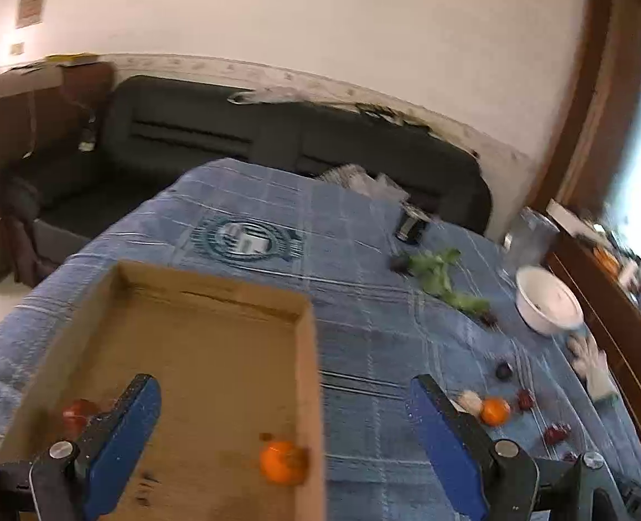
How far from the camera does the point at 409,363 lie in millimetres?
352

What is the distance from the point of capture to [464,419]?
8.2 centimetres

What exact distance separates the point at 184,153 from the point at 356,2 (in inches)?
42.53

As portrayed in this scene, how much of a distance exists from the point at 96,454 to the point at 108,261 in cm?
34.0

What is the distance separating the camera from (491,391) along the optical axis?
0.348 metres

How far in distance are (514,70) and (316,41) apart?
98.7cm

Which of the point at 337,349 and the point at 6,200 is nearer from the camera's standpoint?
the point at 337,349

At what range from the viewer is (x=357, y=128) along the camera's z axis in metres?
1.359

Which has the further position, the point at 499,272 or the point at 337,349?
the point at 499,272

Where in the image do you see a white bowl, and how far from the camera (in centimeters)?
(549, 299), 53.9 centimeters

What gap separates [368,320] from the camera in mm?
391

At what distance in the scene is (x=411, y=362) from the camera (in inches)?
13.97

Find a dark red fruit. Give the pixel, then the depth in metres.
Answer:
(78, 413), 0.169 metres

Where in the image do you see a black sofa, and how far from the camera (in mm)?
[285, 131], 1334 mm

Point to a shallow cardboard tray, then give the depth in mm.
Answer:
(311, 353), 283 mm

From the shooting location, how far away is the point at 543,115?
4.539ft

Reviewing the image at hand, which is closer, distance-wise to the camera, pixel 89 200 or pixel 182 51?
pixel 89 200

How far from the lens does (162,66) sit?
1417mm

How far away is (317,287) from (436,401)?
0.330 meters

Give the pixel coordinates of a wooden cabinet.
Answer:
[628,353]

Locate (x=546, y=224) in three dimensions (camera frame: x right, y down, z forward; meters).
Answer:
(0.449, -0.078, 0.565)

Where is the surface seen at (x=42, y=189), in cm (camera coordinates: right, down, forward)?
(-102.7, -29.1, 94.4)
